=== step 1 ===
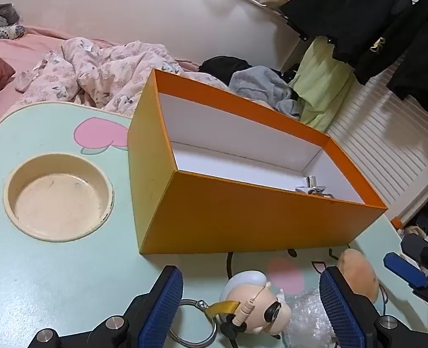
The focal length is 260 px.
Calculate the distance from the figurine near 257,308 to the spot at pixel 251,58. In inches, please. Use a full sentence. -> Between the figurine near 257,308 and the spot at pixel 251,58, the distance is 62.8 inches.
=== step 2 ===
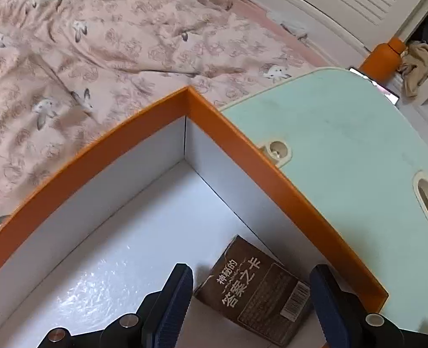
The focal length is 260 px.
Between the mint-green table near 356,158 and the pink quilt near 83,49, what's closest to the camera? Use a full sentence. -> Measured from the camera, the closer of the mint-green table near 356,158 and the pink quilt near 83,49 is the mint-green table.
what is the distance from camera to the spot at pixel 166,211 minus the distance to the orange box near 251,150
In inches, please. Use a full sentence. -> Measured from the camera, the spot at pixel 166,211 sits behind the orange box near 251,150 by 2.0 inches.
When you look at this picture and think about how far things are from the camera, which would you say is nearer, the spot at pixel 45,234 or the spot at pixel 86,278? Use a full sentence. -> Of the spot at pixel 45,234 and the spot at pixel 86,278, the shallower in depth is the spot at pixel 45,234.
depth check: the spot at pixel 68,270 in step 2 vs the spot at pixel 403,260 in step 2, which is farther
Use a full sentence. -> Between the spot at pixel 68,270 in step 2 and the spot at pixel 403,260 in step 2, the greater distance from the camera belongs to the spot at pixel 403,260 in step 2.
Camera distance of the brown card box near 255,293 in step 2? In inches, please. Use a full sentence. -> The camera depth at the brown card box near 255,293 in step 2 is 4.7 inches.
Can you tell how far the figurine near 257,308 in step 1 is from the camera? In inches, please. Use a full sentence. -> From where the picture was taken, the figurine near 257,308 in step 1 is about 4.6 inches away.
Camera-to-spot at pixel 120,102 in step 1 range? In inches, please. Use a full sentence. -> The distance from the camera to the spot at pixel 120,102 in step 1 is 22.5 inches.
